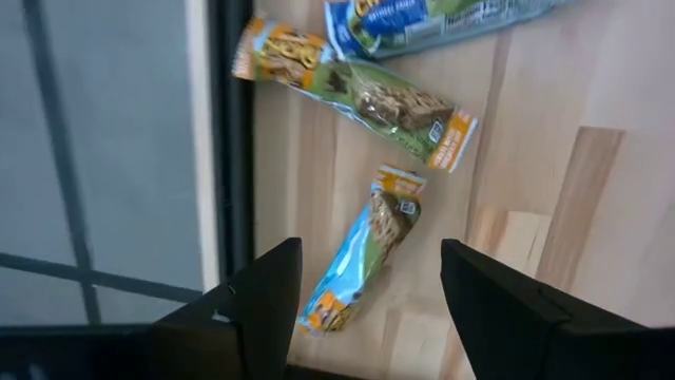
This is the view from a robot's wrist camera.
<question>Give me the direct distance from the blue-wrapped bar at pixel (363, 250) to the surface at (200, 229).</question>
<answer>approximately 4.9 inches</answer>
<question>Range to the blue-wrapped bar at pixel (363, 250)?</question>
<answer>approximately 7.8 inches</answer>
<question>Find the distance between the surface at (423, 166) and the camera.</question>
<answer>approximately 7.9 inches</answer>
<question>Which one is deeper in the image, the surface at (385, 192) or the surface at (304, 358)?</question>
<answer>the surface at (304, 358)</answer>
